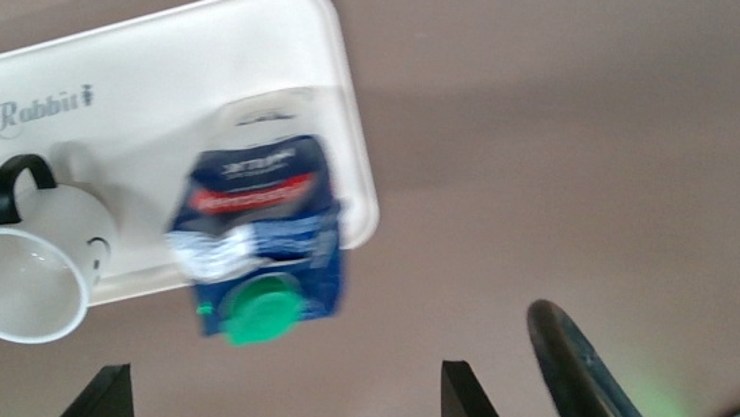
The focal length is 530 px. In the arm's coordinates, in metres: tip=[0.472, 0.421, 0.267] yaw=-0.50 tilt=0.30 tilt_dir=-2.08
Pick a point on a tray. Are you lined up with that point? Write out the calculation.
Tray: pixel (157, 76)
Where the gripper would land: (294, 256)
Gap right in the picture ~ -0.106 m
Gap up in the picture ~ 0.036 m
Picture right, in the arm's axes = (cos(yaw), sin(yaw)) = (cos(-0.50), sin(-0.50)) = (0.878, -0.479)
Picture up, in the arm's axes = (-sin(yaw), cos(yaw)) = (0.479, 0.878)
Move = gap right * picture right + gap up * picture up = -0.106 * (0.878, -0.479) + 0.036 * (0.479, 0.878) = (-0.076, 0.082) m
Goal = tip + move = (0.472, 0.421) + (-0.076, 0.082) = (0.396, 0.503) m
Distance to move = sqrt((-0.076)**2 + 0.082**2) = 0.112 m
Lined up (within 0.02 m)? 0.112 >= 0.02, so no
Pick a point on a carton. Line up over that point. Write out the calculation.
Carton: pixel (265, 238)
Where the gripper would land: (294, 256)
Gap right in the picture ~ -0.011 m
Gap up in the picture ~ 0.010 m
Picture right, in the arm's axes = (cos(yaw), sin(yaw)) = (cos(-0.50), sin(-0.50)) = (0.878, -0.479)
Picture up, in the arm's axes = (-sin(yaw), cos(yaw)) = (0.479, 0.878)
Move = gap right * picture right + gap up * picture up = -0.011 * (0.878, -0.479) + 0.010 * (0.479, 0.878) = (-0.005, 0.014) m
Goal = tip + move = (0.472, 0.421) + (-0.005, 0.014) = (0.467, 0.435) m
Distance to move = sqrt((-0.005)**2 + 0.014**2) = 0.015 m
Already lined up (within 0.02 m)? 0.015 < 0.02, so yes
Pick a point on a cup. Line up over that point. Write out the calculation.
Cup: pixel (22, 279)
Where the gripper would land: (294, 256)
Gap right in the picture ~ -0.221 m
Gap up in the picture ~ -0.114 m
Picture right, in the arm's axes = (cos(yaw), sin(yaw)) = (cos(-0.50), sin(-0.50)) = (0.878, -0.479)
Picture up, in the arm's axes = (-sin(yaw), cos(yaw)) = (0.479, 0.878)
Move = gap right * picture right + gap up * picture up = -0.221 * (0.878, -0.479) + (-0.114) * (0.479, 0.878) = (-0.249, 0.006) m
Goal = tip + move = (0.472, 0.421) + (-0.249, 0.006) = (0.223, 0.427) m
Distance to move = sqrt((-0.249)**2 + 0.006**2) = 0.249 m
Already lined up (within 0.02 m)? 0.249 >= 0.02, so no
